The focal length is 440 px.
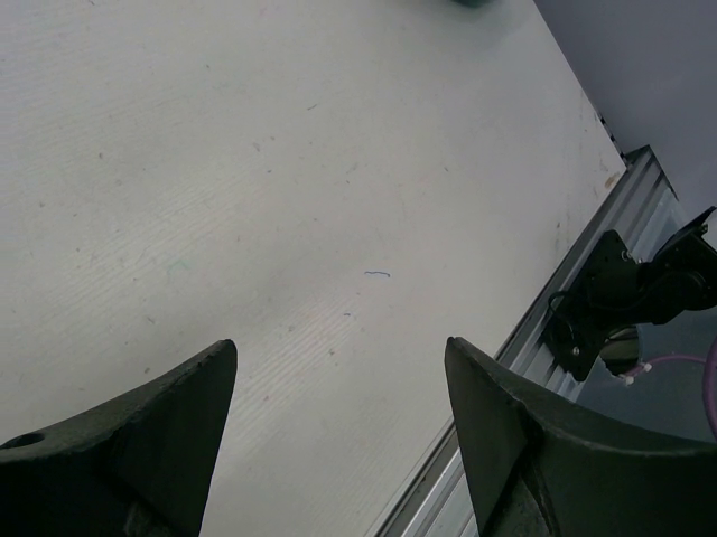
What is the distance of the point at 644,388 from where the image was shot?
52.3 cm

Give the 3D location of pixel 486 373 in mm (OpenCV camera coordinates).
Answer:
(30, 25, 108)

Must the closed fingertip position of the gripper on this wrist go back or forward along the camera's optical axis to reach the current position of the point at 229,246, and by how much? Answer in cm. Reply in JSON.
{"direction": "forward", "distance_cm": 14.5}

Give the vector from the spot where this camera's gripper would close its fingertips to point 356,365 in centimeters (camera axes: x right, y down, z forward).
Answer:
(0.1, 4.6, 18.0)

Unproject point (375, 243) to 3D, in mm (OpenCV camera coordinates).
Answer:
(8, -24, 357)

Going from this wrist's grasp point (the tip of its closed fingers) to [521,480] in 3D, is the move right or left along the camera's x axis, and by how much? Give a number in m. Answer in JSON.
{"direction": "right", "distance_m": 0.038}

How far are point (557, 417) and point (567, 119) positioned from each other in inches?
22.09

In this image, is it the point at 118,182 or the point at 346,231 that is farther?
the point at 346,231

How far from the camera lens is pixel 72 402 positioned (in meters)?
0.234

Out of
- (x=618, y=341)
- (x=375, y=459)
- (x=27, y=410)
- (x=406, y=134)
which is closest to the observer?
(x=27, y=410)

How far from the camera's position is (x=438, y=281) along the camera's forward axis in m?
0.386

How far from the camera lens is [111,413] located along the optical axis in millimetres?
85

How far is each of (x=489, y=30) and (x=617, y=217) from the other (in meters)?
0.284

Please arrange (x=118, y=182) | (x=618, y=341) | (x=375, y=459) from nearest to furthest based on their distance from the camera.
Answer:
(x=118, y=182) < (x=375, y=459) < (x=618, y=341)

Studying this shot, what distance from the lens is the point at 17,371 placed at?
22.4cm

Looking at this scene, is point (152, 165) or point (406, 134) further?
point (406, 134)

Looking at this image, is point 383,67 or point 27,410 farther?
point 383,67

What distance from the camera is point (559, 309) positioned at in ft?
1.483

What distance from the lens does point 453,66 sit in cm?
44.9

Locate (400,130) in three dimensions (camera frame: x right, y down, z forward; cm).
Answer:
(3.1, -12.8, 39.4)

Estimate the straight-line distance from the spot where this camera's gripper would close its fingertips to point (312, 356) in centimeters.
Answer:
16.9

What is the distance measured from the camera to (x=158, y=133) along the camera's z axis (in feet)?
0.926

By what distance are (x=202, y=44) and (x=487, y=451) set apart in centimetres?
32.6

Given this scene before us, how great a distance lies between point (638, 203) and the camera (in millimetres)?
594

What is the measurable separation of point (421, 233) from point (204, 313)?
0.196 m

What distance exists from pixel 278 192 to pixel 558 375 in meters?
0.332

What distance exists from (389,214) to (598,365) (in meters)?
0.306
